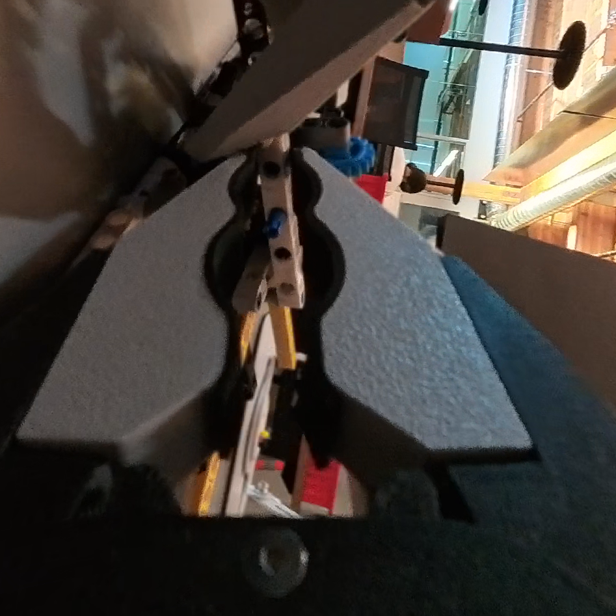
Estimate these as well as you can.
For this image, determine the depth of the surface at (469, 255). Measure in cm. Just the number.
47.6
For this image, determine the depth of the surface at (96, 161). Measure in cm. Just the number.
11.0
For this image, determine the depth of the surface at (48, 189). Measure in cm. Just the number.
9.6
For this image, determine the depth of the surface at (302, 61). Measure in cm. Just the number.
9.0
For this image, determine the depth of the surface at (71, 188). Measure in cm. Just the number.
10.4
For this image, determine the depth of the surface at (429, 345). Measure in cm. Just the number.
8.1
